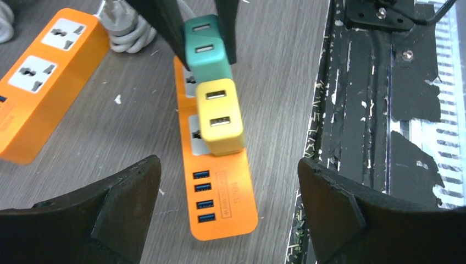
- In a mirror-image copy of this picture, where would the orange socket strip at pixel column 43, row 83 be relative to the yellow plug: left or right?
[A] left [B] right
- B
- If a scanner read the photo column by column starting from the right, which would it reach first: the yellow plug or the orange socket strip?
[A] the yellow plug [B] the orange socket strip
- A
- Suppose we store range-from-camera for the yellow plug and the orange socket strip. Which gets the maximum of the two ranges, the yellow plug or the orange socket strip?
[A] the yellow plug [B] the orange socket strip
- B
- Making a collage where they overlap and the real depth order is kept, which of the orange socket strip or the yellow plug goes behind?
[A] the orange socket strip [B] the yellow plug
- A
